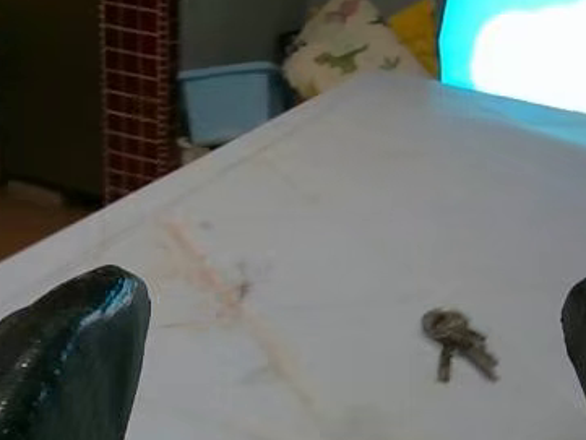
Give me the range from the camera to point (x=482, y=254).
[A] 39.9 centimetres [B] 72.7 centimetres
[A] 39.9 centimetres
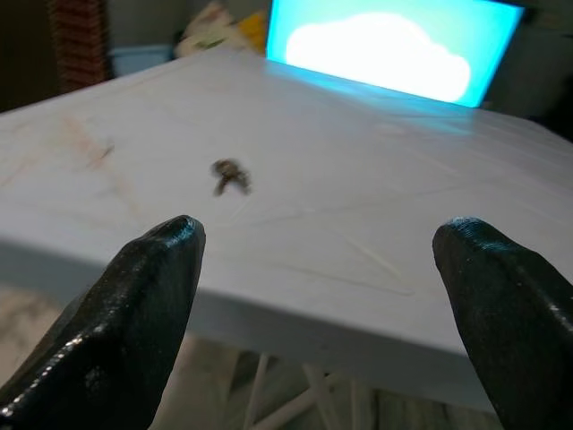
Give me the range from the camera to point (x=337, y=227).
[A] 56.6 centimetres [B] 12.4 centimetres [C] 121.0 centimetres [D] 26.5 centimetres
[D] 26.5 centimetres
